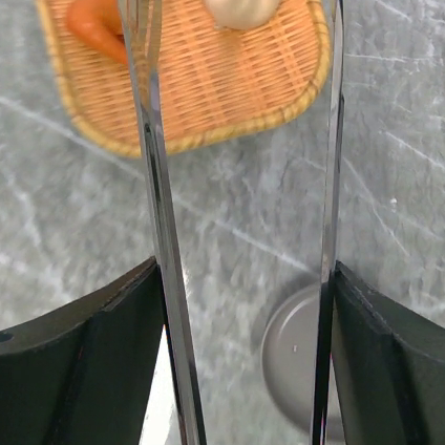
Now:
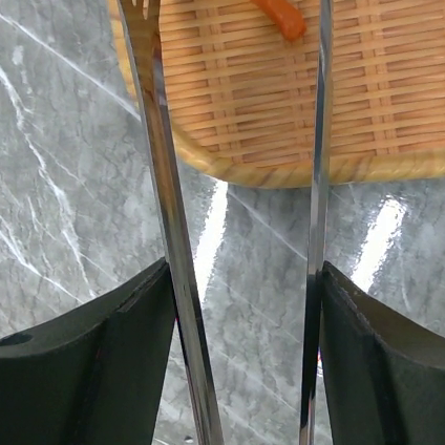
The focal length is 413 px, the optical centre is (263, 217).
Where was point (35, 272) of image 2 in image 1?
[4, 262]
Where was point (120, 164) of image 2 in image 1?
[64, 170]
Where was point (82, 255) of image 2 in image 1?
[40, 240]
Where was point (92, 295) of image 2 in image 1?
[49, 270]
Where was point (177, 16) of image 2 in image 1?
[92, 74]
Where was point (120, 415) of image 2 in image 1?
on the gripper
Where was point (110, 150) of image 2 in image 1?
[58, 162]
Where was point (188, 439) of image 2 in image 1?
hidden
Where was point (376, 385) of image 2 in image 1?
on the gripper
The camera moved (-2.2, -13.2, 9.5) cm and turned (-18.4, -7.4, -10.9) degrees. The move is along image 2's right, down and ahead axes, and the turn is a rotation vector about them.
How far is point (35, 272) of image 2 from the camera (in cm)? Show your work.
Same point in image 1: (4, 262)
Lens distortion: small
Corrected for the turn = (4, 262) rotated by (18.4, 7.4, 10.9) degrees = (75, 86)
Parallax in y = 86 - 272 = -186 px
Pixels from centre = 86 - 217 = -131 px
Depth = (focal length * move down - pixels from centre * move ahead) / parallax = (413 * (-13.2) - (-131) * 9.5) / (-186) = (-5451.6 - (-1244.5)) / (-186) = -4207.1 / (-186) = 22.6 cm
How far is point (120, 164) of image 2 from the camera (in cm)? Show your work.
Same point in image 1: (64, 170)
Lens distortion: small
Corrected for the turn = (64, 170) rotated by (18.4, 7.4, 10.9) degrees = (135, -3)
Parallax in y = -3 - 164 = -167 px
Pixels from centre = -3 - 217 = -220 px
Depth = (focal length * move down - pixels from centre * move ahead) / parallax = (413 * (-13.2) - (-220) * 9.5) / (-167) = (-5451.6 - (-2090)) / (-167) = -3361.6 / (-167) = 20.1 cm
